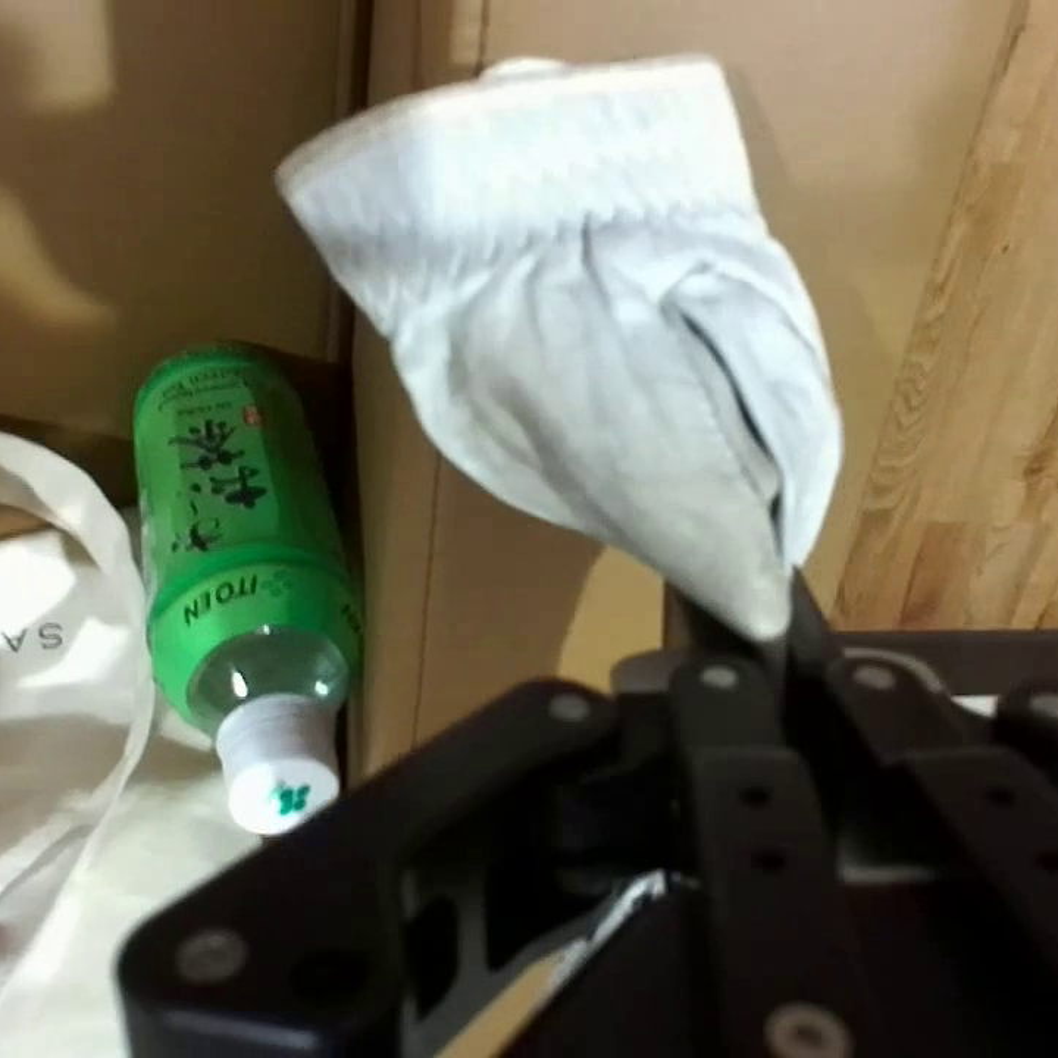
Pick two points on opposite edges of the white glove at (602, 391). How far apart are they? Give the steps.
Real size ≈ 7.7 cm
Opposite edges: (480, 78), (680, 589)
Size in the image = √((680 - 480)² + (589 - 78)²) = 549 px
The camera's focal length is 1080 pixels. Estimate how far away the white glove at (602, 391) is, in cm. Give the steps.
Distance from the camera = focal length × real size / size in the image = 1080 × 7.7 / 549 = 15.1 cm
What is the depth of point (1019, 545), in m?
1.199
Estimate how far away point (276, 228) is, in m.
0.418
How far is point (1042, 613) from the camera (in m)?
1.258
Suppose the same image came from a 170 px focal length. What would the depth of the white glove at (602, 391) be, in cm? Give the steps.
Distance from the camera = focal length × real size / size in the image = 170 × 7.7 / 549 = 2.4 cm
